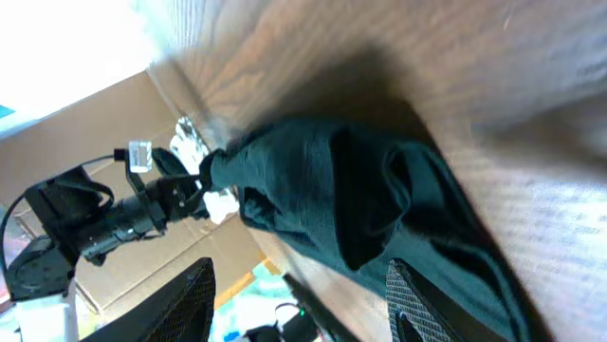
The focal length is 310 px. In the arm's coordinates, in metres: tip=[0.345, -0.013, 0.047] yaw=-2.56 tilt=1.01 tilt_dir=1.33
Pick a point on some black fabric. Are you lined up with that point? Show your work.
Black fabric: at (346, 188)
Where the gripper would land if it went straight down: (422, 175)
Error right in the picture ≈ -0.013 m
Error up in the picture ≈ 0.004 m
Picture right, in the arm's axes = (cos(yaw), sin(yaw)) = (cos(-2.56), sin(-2.56)) = (-0.836, -0.549)
Picture up, in the arm's axes = (-sin(yaw), cos(yaw)) = (0.549, -0.836)
Move = error right · picture right + error up · picture up = -0.013 · (-0.836, -0.549) + 0.004 · (0.549, -0.836) = (0.013, 0.004) m
Target = tip + move = (0.345, -0.013) + (0.013, 0.004) = (0.358, -0.009) m
Distance to move = √(0.013² + 0.004²) = 0.014 m
Lined up (within 0.02 m)? 0.014 < 0.02, so yes
